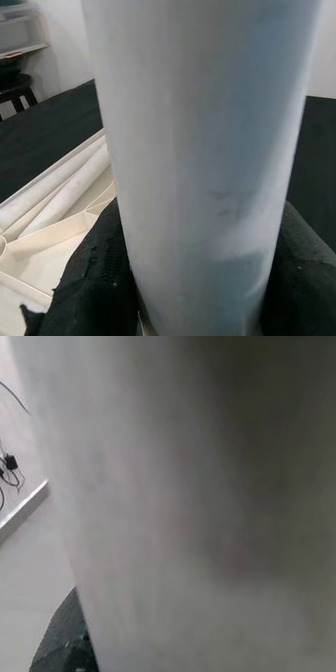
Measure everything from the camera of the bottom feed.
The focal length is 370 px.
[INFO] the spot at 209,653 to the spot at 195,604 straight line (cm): 1
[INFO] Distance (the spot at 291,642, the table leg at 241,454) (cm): 4
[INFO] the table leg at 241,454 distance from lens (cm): 6
